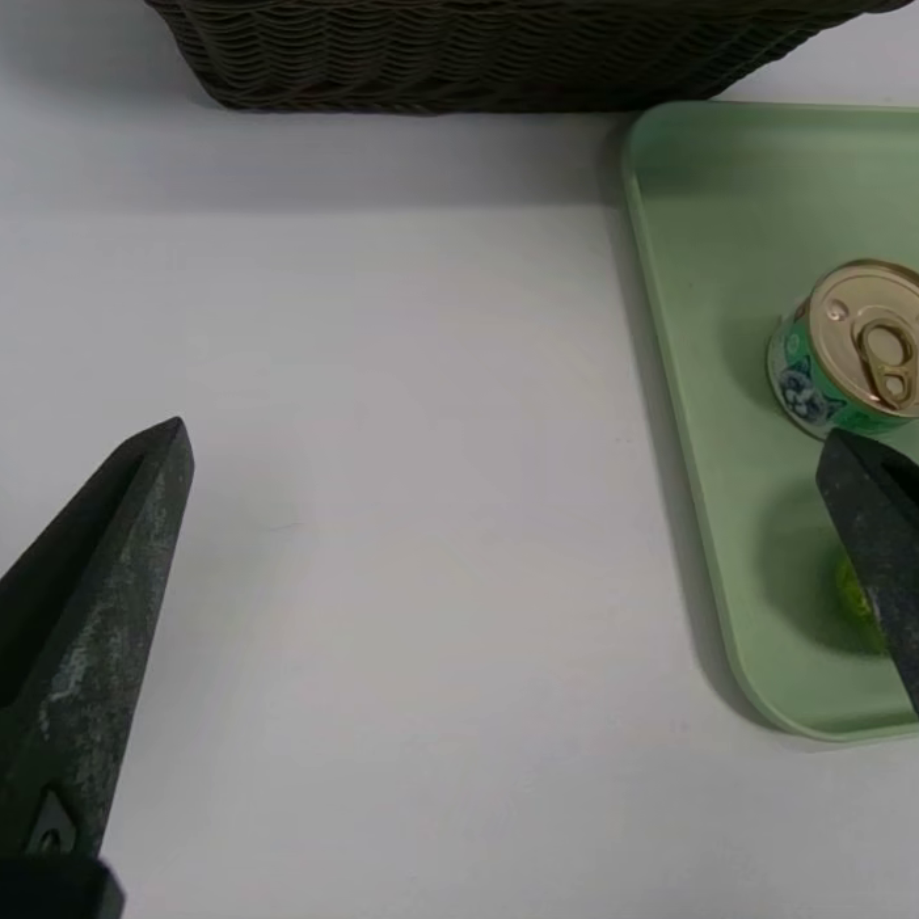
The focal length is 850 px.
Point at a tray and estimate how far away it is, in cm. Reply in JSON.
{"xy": [779, 192], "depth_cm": 37.2}
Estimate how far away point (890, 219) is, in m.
0.378
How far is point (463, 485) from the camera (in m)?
0.303
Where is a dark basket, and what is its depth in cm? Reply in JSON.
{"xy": [283, 54], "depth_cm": 30.3}
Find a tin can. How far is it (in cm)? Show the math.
Position in the image: (865, 358)
Endpoints: (836, 269), (893, 428)
Span in pixels = √((893 − 836)² + (428 − 269)²) = 169 px
Physical span ≈ 6.3 cm
Depth = focal length × physical span ÷ span in pixels = 850 × 6.3 ÷ 169 = 31.7 cm
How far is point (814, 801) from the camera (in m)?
0.285
